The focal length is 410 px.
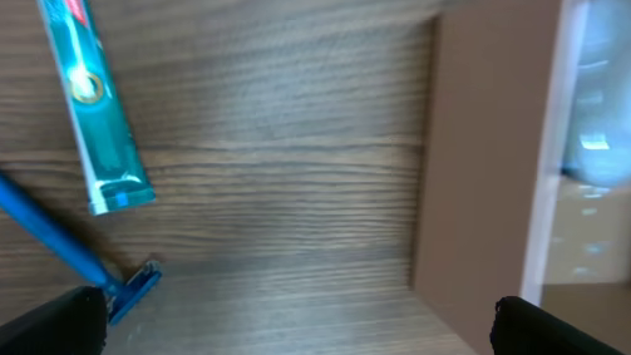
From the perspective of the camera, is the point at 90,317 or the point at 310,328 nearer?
the point at 90,317

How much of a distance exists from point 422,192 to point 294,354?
136 mm

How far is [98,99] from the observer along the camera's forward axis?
204 millimetres

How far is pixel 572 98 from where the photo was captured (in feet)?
0.56

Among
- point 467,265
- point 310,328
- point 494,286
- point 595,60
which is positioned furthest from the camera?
point 310,328

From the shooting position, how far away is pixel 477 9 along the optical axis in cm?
21.5

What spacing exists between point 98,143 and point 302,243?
13.2 centimetres

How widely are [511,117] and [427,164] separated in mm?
79

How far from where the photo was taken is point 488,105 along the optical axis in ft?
0.67

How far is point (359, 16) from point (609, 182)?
6.12 inches

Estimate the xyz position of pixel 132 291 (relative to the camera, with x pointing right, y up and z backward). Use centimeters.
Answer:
(-10.4, -6.5, -22.8)

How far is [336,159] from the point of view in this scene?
0.26 metres

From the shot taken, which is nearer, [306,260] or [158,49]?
[158,49]

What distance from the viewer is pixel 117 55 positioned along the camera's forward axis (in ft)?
0.71

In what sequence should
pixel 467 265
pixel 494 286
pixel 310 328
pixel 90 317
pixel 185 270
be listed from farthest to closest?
pixel 310 328 > pixel 185 270 > pixel 467 265 > pixel 494 286 > pixel 90 317

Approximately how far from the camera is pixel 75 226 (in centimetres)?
22.6

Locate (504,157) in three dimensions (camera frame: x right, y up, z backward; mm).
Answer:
(88, 9, -193)

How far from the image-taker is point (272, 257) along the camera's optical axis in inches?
10.12

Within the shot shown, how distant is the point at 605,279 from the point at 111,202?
0.36 metres

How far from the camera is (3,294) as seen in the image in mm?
223

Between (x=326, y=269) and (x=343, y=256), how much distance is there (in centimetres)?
1.3

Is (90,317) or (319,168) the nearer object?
(90,317)

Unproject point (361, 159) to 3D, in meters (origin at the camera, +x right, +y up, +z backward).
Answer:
(0.029, 0.011, -0.260)
